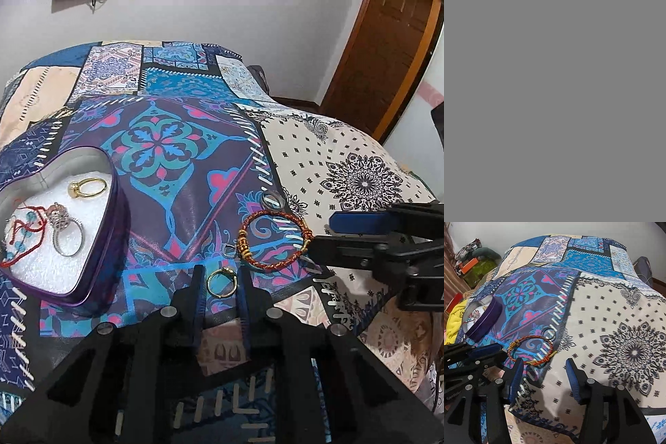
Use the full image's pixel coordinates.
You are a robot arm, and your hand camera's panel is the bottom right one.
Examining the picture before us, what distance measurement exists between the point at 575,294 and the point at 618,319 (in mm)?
81

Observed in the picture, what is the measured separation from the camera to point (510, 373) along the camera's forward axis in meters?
0.084

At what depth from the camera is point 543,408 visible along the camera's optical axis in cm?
10.7

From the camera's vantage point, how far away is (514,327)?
0.564ft

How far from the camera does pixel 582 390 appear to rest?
70mm

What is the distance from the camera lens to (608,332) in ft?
0.463

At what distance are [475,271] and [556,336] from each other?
1633mm

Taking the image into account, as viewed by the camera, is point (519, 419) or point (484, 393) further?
point (519, 419)

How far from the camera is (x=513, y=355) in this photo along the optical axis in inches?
5.89

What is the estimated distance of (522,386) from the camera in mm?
118

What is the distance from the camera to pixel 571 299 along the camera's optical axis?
16.7 centimetres

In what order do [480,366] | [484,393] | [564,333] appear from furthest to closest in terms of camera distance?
1. [564,333]
2. [480,366]
3. [484,393]

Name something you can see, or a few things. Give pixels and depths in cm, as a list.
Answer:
- yellow blanket (455, 317): 36.8 cm
- bed (615, 327): 14.0 cm

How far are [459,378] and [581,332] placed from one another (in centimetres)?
17.3

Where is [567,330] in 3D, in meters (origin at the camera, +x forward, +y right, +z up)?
(0.158, 0.019, 0.003)

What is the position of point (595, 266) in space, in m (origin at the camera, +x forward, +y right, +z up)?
(0.331, 0.165, 0.254)

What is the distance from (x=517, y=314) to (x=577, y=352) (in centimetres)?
12.1

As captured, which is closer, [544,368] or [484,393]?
[484,393]
